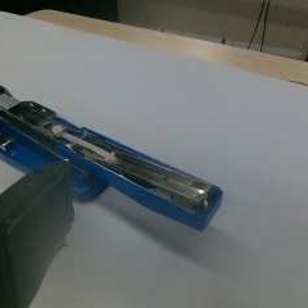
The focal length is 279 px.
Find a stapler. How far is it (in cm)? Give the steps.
Pixel: (92, 157)
Endpoints: (77, 200), (106, 138)
Apparent size = sqrt((106 - 77)^2 + (200 - 138)^2) = 68 px
Real size ≈ 4.7 cm
Depth = focal length * real size / apparent size = 279 * 4.7 / 68 = 19.3 cm
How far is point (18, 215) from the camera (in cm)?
6.3
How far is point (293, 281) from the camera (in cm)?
14.9
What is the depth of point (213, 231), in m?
0.173
